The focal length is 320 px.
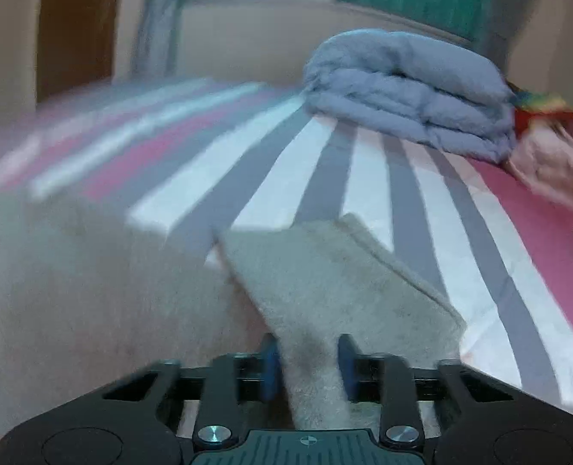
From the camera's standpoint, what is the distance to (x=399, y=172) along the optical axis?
38.4cm

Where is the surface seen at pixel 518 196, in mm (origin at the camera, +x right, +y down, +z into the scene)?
(377, -69, 423)

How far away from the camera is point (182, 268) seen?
19.7 cm

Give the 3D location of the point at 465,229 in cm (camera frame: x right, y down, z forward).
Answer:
(18.4, -0.7, 29.4)

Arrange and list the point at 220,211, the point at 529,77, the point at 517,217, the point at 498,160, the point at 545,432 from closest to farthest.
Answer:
the point at 545,432
the point at 220,211
the point at 517,217
the point at 498,160
the point at 529,77

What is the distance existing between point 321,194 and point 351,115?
337 mm

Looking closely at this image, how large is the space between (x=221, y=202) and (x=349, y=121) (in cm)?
38.6

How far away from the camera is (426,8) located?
1.199 metres

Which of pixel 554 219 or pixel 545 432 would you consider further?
pixel 554 219

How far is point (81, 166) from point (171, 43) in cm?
147.4

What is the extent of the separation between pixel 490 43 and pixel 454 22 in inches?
8.68

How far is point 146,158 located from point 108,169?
0.158ft

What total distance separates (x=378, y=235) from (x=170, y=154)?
0.819ft

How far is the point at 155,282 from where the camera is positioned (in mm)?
183

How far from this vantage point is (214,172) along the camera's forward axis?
12.63 inches

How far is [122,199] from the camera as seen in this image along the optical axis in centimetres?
26.1

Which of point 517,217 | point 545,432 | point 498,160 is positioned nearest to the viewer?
point 545,432

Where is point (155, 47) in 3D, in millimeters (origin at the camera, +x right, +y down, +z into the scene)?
(-698, -978, 1369)

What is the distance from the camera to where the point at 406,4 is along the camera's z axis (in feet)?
3.961

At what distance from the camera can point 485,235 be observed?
0.292 meters

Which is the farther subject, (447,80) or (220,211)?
(447,80)

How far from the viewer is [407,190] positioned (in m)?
0.343

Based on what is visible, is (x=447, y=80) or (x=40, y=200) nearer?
(x=40, y=200)
